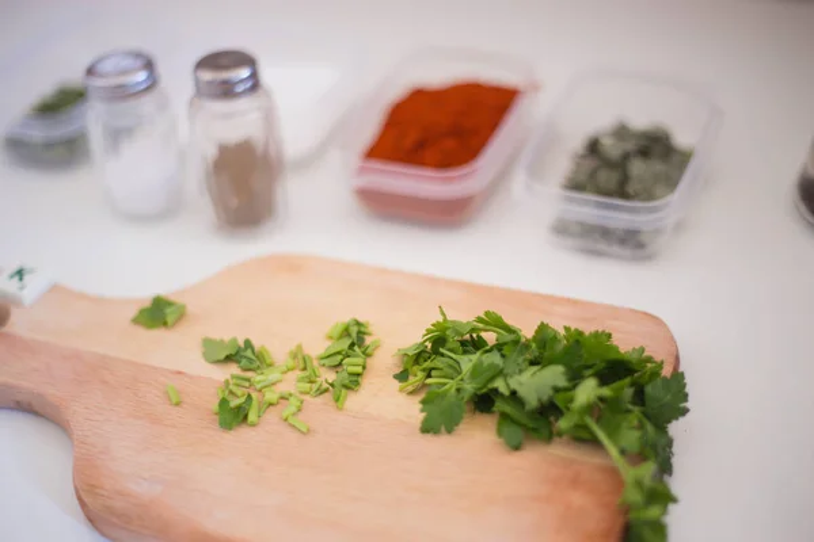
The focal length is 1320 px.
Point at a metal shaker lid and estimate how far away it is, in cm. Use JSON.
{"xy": [120, 75], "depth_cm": 61.5}
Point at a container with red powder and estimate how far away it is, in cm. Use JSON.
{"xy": [438, 134], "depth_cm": 64.3}
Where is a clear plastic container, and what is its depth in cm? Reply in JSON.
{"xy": [601, 115], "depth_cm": 71.2}
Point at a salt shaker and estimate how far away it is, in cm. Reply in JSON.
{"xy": [235, 138], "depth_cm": 62.9}
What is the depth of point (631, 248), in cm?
61.8
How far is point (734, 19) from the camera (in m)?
0.779
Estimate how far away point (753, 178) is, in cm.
65.9
